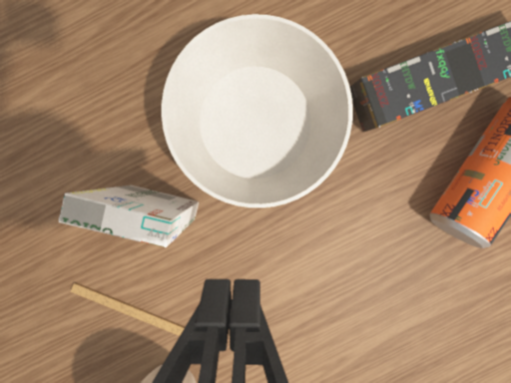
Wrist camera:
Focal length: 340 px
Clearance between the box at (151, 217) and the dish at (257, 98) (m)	0.02 meters
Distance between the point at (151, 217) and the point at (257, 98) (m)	0.16 meters
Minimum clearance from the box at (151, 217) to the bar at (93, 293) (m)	0.09 meters
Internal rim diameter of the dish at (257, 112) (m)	0.14 meters
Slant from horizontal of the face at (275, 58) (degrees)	70°
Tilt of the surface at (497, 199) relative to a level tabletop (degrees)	7°
